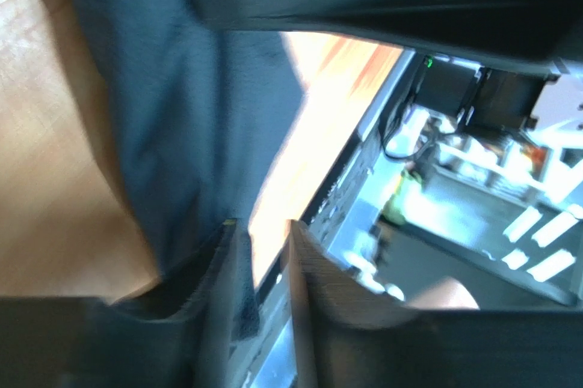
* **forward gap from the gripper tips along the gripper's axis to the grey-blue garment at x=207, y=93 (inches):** 0.4
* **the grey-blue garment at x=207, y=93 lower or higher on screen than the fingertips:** higher
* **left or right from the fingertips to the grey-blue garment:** left
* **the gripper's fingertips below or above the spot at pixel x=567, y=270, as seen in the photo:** above
